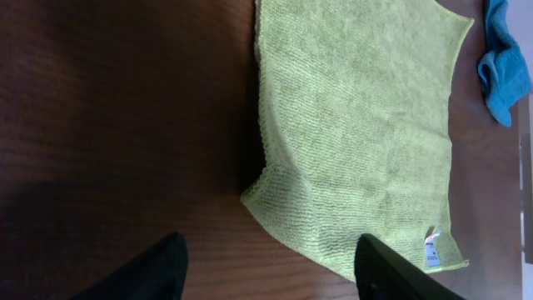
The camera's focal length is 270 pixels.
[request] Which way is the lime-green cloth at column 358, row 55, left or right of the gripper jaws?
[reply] right
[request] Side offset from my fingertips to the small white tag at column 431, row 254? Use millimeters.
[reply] 169 to the right
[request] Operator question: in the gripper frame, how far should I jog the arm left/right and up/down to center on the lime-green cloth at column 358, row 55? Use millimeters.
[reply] 68 to the right, then 47 up
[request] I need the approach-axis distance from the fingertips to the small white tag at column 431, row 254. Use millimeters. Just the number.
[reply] 131
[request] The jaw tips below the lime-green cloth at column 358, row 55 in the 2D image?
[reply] yes
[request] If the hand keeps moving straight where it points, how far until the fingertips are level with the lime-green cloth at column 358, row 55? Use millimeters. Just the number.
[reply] 143
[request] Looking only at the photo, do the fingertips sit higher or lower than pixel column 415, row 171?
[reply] lower
